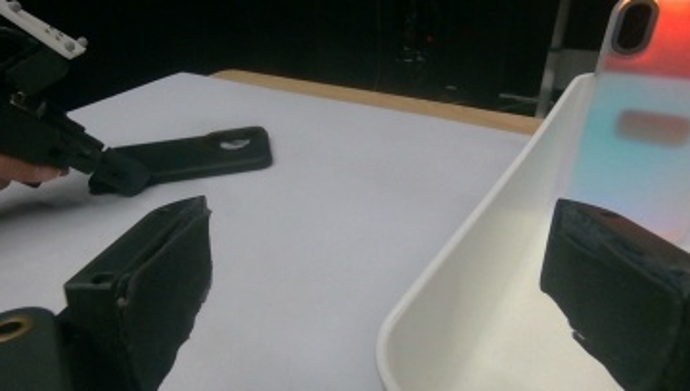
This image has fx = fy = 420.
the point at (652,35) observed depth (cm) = 24.9
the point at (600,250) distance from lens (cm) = 7.8
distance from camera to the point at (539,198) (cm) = 25.2
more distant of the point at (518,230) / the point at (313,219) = point at (313,219)
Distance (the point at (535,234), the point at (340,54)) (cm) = 144.3
